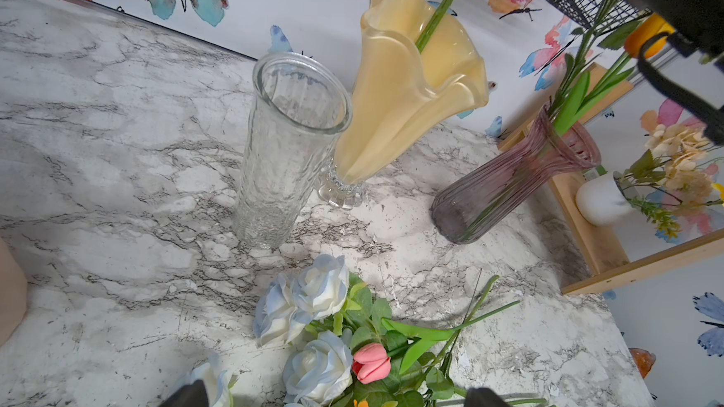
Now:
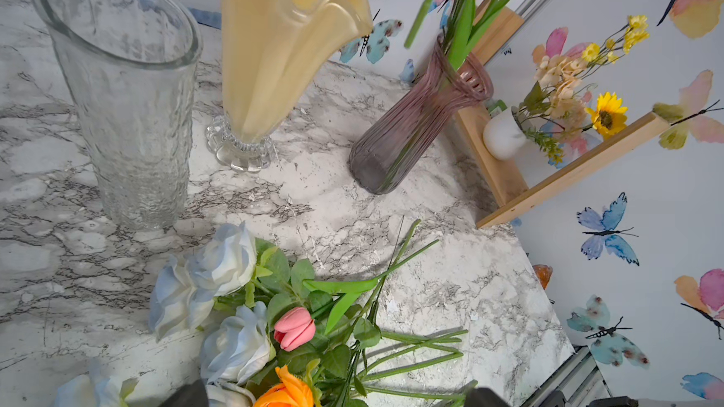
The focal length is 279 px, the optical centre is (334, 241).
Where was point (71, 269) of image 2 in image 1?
[204, 271]
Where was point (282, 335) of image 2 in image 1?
[360, 366]
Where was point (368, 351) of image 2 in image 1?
[438, 403]
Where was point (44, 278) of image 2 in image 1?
[185, 275]
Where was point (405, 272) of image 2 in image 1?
[479, 327]
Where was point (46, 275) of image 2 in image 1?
[187, 273]
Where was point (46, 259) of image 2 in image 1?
[188, 261]
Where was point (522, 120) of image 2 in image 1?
[625, 186]
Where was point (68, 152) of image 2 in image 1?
[213, 178]
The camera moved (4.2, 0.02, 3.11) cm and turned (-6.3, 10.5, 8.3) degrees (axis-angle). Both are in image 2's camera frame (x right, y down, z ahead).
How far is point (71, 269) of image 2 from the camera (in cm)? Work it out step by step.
In image 1: (204, 271)
Lens distortion: small
Without the rotation = (204, 271) rotated by (6.3, -10.5, -8.3) degrees = (141, 266)
Disparity in x = 141 − 71 = 70 px
Pixels from centre = 141 − 334 = -193 px
Depth = (focal length × move right − pixels from centre × move ahead) ÷ disparity = (279 × 4.2 − (-193) × 3.11) ÷ 70 = (1171.8 − (-600.23)) ÷ 70 = 1772.03 ÷ 70 = 25.3 cm
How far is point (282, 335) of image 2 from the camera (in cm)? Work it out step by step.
In image 1: (360, 366)
Lens distortion: small, but non-square pixels can throw off triangulation
Estimated depth ≈ 26.3 cm
